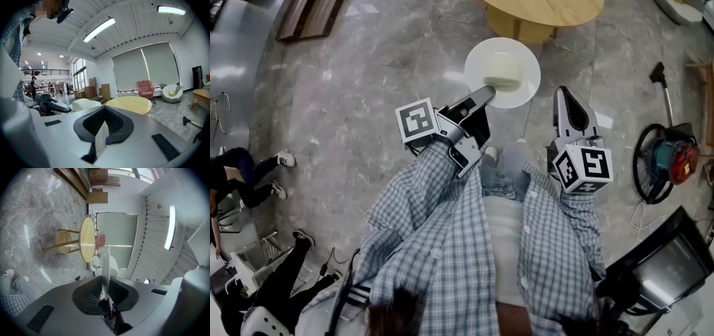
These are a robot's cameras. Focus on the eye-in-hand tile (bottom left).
> What's the distance from my viewpoint to pixel column 130, row 265? Round it.
Pixel column 130, row 265 appears at a camera distance of 3.1 metres.
> Which is the far one, the table at pixel column 86, row 239 or pixel column 134, row 223?
In terms of distance to the camera, between the table at pixel column 86, row 239 and pixel column 134, row 223 the larger belongs to pixel column 134, row 223.
> Give an estimate of the distance between the table at pixel column 86, row 239 and pixel column 64, row 264. Round it.
The Euclidean distance from the table at pixel column 86, row 239 to pixel column 64, row 264 measures 0.9 metres.
